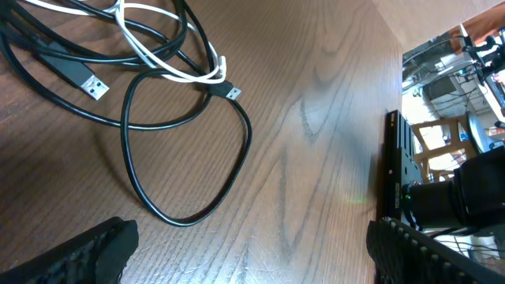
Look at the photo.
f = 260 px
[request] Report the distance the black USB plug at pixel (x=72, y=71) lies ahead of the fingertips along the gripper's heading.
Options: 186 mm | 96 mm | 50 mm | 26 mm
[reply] 96 mm
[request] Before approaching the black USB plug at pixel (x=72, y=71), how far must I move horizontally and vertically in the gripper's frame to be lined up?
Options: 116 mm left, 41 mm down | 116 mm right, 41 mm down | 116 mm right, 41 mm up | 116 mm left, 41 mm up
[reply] 116 mm left, 41 mm up
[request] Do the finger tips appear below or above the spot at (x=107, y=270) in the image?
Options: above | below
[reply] above
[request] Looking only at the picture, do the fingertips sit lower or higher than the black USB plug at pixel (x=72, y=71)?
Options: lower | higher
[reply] lower
